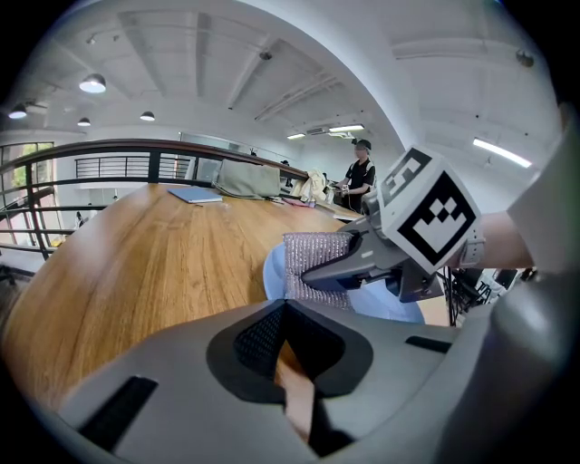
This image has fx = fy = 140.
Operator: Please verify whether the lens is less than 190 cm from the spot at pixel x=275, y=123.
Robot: no
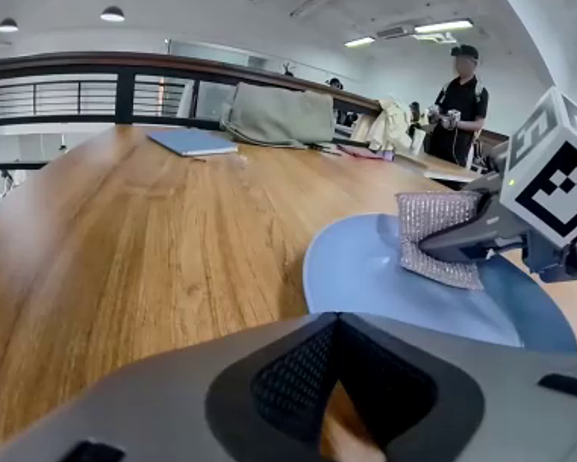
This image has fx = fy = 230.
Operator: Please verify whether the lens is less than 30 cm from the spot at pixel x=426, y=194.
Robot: yes
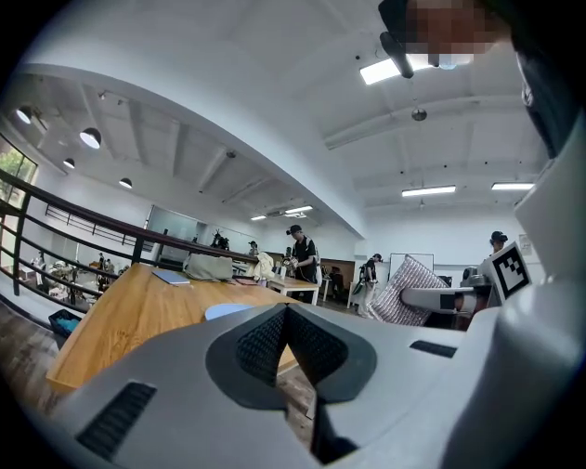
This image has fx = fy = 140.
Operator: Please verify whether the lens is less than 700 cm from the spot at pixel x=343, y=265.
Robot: yes
